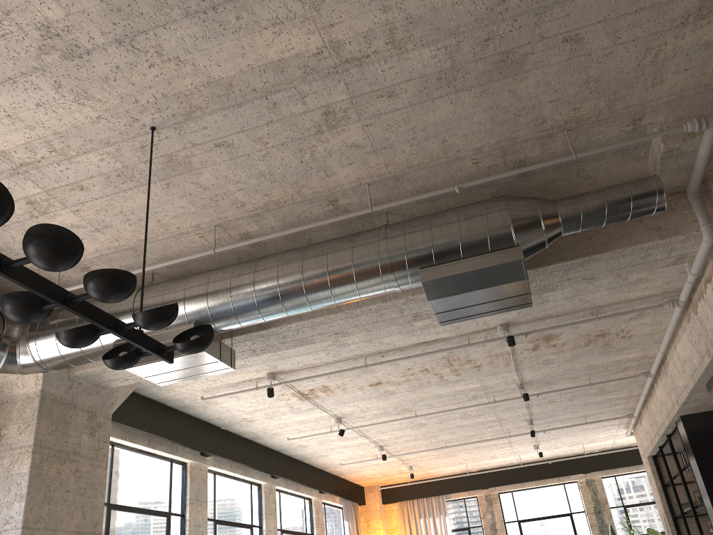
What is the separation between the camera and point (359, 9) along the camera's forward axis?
2889mm

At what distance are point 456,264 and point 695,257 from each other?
195cm

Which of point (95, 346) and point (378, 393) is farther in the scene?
point (378, 393)

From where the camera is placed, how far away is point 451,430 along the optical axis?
402 inches

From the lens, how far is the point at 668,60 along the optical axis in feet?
11.1

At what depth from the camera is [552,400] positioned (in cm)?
921

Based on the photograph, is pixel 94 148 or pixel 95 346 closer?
pixel 94 148

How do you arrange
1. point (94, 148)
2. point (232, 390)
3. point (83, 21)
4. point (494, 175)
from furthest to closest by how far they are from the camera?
point (232, 390), point (494, 175), point (94, 148), point (83, 21)

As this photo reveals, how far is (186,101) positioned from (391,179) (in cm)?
143

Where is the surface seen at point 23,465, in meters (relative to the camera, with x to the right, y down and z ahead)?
(-2.59, 1.54, 4.79)

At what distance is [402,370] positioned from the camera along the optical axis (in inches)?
283

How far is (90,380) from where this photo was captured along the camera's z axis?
5.46 metres

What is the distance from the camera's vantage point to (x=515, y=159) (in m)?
4.05

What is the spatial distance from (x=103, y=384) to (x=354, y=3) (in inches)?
167

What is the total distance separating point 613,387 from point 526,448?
400 cm

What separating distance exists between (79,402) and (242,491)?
14.8 ft

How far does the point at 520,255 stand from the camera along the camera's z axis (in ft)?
12.6

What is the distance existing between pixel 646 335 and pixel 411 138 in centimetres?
467

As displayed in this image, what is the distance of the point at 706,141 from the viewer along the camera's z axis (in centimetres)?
371

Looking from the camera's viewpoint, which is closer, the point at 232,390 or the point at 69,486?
the point at 69,486

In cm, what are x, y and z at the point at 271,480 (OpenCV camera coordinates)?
(-138, 347, 1007)

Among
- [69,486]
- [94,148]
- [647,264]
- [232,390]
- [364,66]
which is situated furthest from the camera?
[232,390]

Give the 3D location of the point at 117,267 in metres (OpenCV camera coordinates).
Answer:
(-1.83, 0.00, 4.72)
